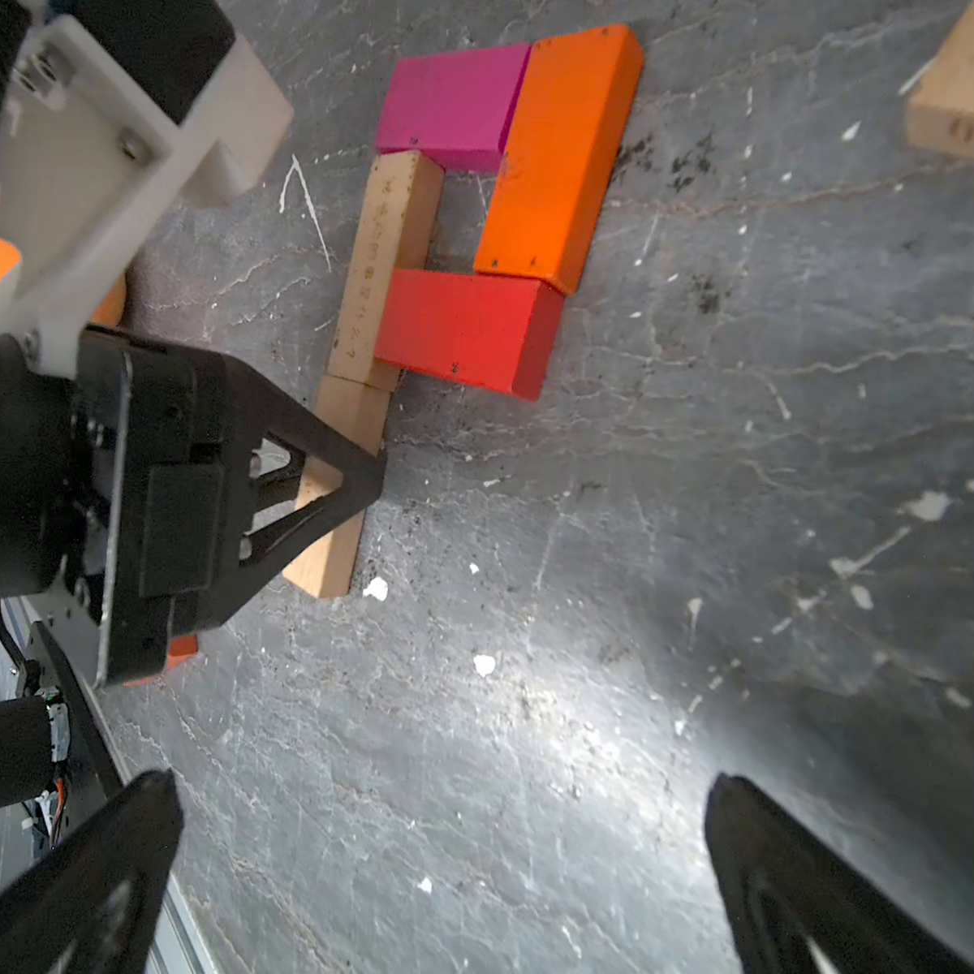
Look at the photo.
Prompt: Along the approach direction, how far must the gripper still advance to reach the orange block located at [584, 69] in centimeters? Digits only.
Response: 11.2

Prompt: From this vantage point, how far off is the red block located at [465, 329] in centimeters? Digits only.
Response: 16.3

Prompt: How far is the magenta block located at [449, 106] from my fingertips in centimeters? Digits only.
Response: 18.2

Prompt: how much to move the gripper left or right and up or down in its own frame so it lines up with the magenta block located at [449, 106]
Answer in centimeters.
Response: 0.2 left, 11.2 up

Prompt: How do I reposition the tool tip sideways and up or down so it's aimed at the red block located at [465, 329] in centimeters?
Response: 0.3 right, 5.4 up

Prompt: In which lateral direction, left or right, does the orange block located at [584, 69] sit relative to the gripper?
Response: right

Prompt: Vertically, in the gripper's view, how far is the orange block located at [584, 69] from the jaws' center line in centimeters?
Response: 11.6 up

